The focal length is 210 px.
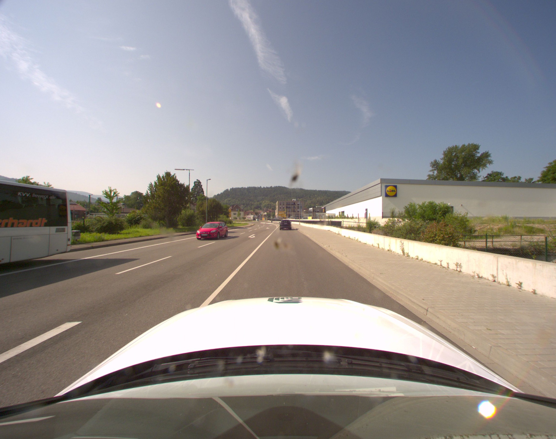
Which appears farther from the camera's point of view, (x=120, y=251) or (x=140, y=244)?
(x=140, y=244)

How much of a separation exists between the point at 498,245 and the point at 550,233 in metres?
3.34

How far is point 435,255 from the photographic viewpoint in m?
6.60

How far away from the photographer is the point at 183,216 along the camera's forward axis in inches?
1297

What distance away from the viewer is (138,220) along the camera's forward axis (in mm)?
29665

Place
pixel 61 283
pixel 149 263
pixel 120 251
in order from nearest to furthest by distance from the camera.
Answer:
pixel 61 283, pixel 149 263, pixel 120 251

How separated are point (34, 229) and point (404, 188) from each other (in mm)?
41273

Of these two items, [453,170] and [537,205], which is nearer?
[537,205]

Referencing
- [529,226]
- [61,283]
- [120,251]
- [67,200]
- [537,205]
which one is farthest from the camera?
[537,205]

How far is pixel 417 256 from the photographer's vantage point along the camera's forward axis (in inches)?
292

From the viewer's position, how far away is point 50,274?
20.9 ft

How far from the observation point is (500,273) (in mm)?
4596

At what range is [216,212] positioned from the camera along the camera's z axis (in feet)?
148

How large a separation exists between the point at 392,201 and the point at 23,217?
39.9 meters

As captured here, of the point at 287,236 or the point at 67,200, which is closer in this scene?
the point at 67,200

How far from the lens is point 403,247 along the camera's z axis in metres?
8.33

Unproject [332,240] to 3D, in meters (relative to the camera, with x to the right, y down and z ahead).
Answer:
(3.68, 1.61, 15.20)

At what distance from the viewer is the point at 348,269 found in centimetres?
642

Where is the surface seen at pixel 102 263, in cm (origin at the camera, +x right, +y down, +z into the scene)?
(-684, 171, 794)

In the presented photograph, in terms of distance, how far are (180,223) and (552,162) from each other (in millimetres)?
80082

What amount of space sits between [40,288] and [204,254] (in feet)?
16.6

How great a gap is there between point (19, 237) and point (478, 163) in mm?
98005

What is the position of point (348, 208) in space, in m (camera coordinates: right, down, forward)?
(18.70, -2.83, 58.91)
